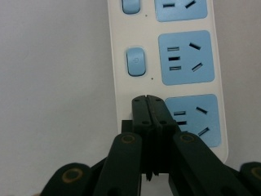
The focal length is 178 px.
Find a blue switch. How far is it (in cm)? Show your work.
Location: (135, 61)
Opposite edges: (134, 47), (137, 75)
Apparent span = sqrt((137 - 134)**2 + (75 - 47)**2) = 28 px
Real span ~ 1.8 cm
Depth = focal length * real span / apparent span = 178 * 1.8 / 28 = 11.4 cm
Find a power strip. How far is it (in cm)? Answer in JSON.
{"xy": [170, 61], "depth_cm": 11.7}
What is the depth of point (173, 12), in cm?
11.8
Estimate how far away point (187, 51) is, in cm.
11.7
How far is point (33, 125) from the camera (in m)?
0.146
